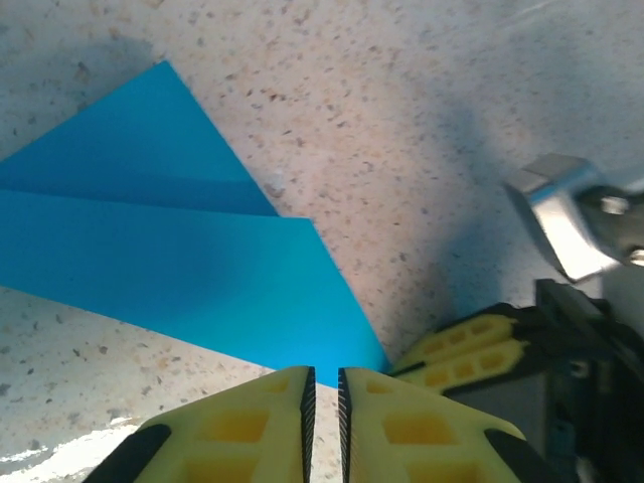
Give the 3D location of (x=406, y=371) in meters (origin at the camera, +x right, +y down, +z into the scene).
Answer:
(0.037, 0.058, 0.173)

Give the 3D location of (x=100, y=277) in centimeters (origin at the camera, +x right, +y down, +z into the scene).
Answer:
(-6.2, 1.0, 10.8)

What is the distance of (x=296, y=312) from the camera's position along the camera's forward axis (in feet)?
0.483

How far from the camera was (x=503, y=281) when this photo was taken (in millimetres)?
234

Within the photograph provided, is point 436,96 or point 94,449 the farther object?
point 436,96

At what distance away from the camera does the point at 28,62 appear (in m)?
0.103

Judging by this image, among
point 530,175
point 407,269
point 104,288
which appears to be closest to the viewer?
point 104,288

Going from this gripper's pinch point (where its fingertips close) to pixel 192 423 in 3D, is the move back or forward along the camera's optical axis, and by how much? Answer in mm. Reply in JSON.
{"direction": "back", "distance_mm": 29}

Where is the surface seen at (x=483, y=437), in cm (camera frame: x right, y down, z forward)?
(2.5, 3.0, 6.0)

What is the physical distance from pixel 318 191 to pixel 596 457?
5.61 inches

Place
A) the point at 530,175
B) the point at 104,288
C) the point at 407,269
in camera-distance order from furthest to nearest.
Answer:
the point at 407,269 → the point at 530,175 → the point at 104,288

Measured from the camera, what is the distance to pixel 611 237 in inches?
4.88

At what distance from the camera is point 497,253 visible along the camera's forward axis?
22.9 centimetres

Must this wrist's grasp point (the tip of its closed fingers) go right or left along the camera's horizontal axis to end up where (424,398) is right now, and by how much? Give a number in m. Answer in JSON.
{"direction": "right", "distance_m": 0.018}

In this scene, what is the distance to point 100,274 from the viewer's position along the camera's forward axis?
108mm

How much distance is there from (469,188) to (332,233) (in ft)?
0.308

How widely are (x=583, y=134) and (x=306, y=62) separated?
0.240 meters

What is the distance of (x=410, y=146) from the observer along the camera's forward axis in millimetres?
184

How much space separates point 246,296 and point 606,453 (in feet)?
0.459

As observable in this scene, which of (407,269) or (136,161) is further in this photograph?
(407,269)

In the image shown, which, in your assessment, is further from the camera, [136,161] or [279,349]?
[279,349]

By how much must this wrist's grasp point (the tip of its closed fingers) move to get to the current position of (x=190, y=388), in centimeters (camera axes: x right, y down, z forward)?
(-4.5, 1.6, 3.8)

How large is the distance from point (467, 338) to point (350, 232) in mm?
70

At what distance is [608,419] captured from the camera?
13.7 centimetres

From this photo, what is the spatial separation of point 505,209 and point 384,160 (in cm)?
10.0

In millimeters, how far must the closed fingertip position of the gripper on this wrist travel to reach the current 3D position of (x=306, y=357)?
61

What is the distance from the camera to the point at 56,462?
0.110m
